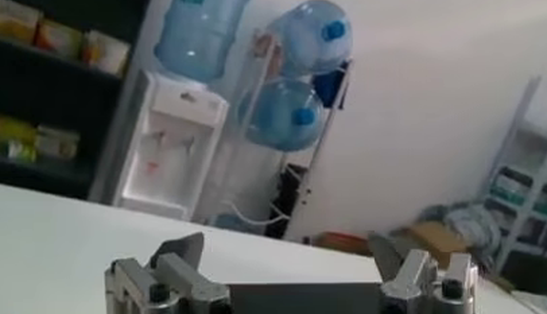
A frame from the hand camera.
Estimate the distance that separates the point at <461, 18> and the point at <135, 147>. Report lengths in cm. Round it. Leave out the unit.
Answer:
172
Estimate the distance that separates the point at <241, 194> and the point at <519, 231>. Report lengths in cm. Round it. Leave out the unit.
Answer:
150
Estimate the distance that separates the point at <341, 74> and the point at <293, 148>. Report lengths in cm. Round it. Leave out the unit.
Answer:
35
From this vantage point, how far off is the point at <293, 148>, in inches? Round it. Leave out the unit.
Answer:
66
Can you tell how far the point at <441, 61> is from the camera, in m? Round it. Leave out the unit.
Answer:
2.25
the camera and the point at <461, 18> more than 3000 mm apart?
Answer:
No
